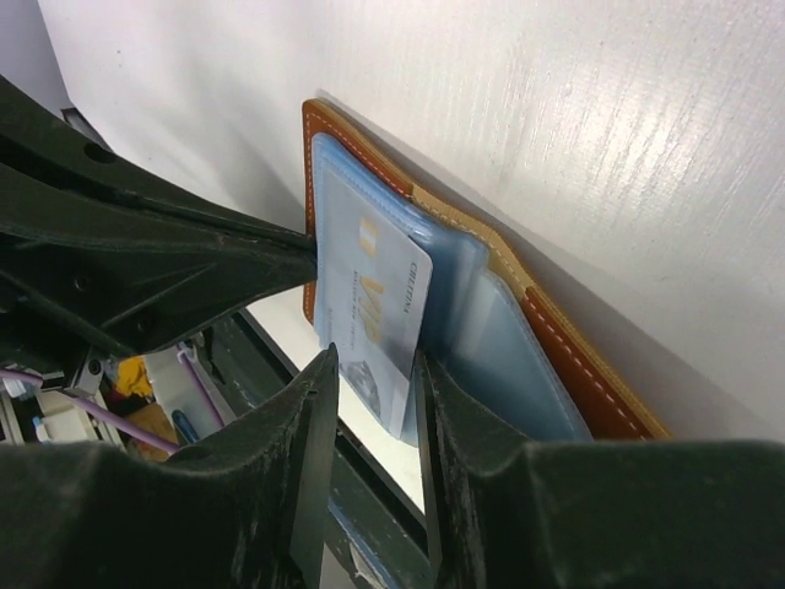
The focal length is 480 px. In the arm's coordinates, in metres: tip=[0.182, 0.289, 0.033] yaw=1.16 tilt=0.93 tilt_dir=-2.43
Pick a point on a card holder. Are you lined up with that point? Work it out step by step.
Card holder: at (615, 414)
Spot straight below the gripper: (395, 351)
Offset right in the image: about 0.067 m
Offset up in the image: about 0.018 m, ignoring height (the point only appears below the landing spot because of the viewpoint)
Image right, in the arm's axes = (cos(yaw), sin(yaw)) = (cos(1.16), sin(1.16)) = (0.399, 0.917)
Image up, in the arm's axes = (-sin(yaw), cos(yaw)) = (-0.917, 0.399)
Move = offset right * image right + offset up * image up = 0.067 * (0.399, 0.917) + 0.018 * (-0.917, 0.399) = (0.010, 0.069) m
Target = tip + move = (0.182, 0.289) + (0.010, 0.069) = (0.192, 0.358) m
Length of the move = sqrt(0.010^2 + 0.069^2) = 0.070 m
Lined up (within 0.02 m)? 0.070 >= 0.02, so no
